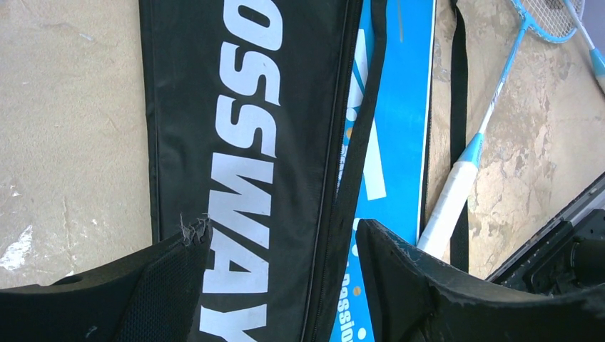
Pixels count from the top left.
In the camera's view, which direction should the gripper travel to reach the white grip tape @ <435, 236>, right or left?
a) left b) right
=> b
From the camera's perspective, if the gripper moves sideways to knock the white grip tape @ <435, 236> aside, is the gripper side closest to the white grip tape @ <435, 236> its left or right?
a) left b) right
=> b
